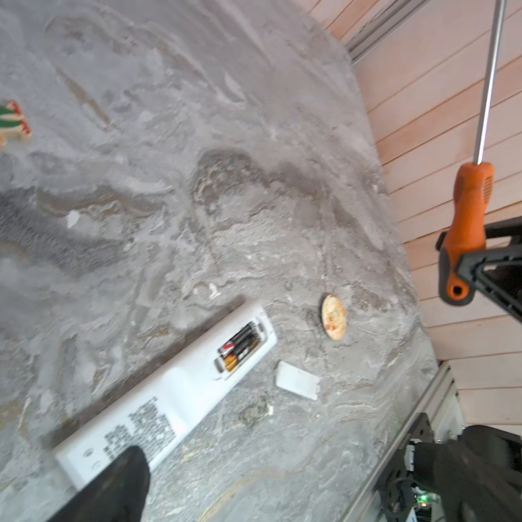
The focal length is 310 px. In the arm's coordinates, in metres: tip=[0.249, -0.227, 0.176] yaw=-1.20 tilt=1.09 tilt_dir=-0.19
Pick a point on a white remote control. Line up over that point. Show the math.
White remote control: at (165, 404)
Going straight down, the gripper lands at: (114, 443)
Gap right in the picture ≈ 0.029 m
Gap up in the picture ≈ 0.021 m
Picture right, in the arm's axes = (cos(yaw), sin(yaw)) = (cos(-1.20), sin(-1.20)) = (0.362, -0.932)
Picture up, in the arm's axes = (-sin(yaw), cos(yaw)) = (0.932, 0.362)
Move = gap right × picture right + gap up × picture up = 0.029 × (0.362, -0.932) + 0.021 × (0.932, 0.362) = (0.030, -0.019) m
New position = tip + move = (0.249, -0.227) + (0.030, -0.019) = (0.279, -0.246) m
Distance to move = √(0.030² + (-0.019)²) = 0.036 m
Lined up before the move (within 0.02 m)? 0.036 ≥ 0.02, so no
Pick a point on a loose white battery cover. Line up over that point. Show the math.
Loose white battery cover: at (297, 379)
Going straight down, the gripper lands at: (114, 443)
Gap right in the picture ≈ 0.177 m
Gap up in the picture ≈ 0.048 m
Picture right, in the arm's axes = (cos(yaw), sin(yaw)) = (cos(-1.20), sin(-1.20)) = (0.362, -0.932)
Picture up, in the arm's axes = (-sin(yaw), cos(yaw)) = (0.932, 0.362)
Move = gap right × picture right + gap up × picture up = 0.177 × (0.362, -0.932) + 0.048 × (0.932, 0.362) = (0.109, -0.148) m
New position = tip + move = (0.249, -0.227) + (0.109, -0.148) = (0.358, -0.375) m
Distance to move = √(0.109² + (-0.148)²) = 0.184 m
Lined up before the move (within 0.02 m)? 0.184 ≥ 0.02, so no
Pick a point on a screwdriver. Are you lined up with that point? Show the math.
Screwdriver: at (468, 223)
Going straight down, the gripper lands at: (114, 443)
Gap right in the picture ≈ 0.142 m
Gap up in the picture ≈ 0.126 m
Picture right, in the arm's axes = (cos(yaw), sin(yaw)) = (cos(-1.20), sin(-1.20)) = (0.362, -0.932)
Picture up, in the arm's axes = (-sin(yaw), cos(yaw)) = (0.932, 0.362)
Move = gap right × picture right + gap up × picture up = 0.142 × (0.362, -0.932) + 0.126 × (0.932, 0.362) = (0.169, -0.087) m
New position = tip + move = (0.249, -0.227) + (0.169, -0.087) = (0.418, -0.314) m
Distance to move = √(0.169² + (-0.087)²) = 0.190 m
Lined up (within 0.02 m)? 0.190 ≥ 0.02, so no
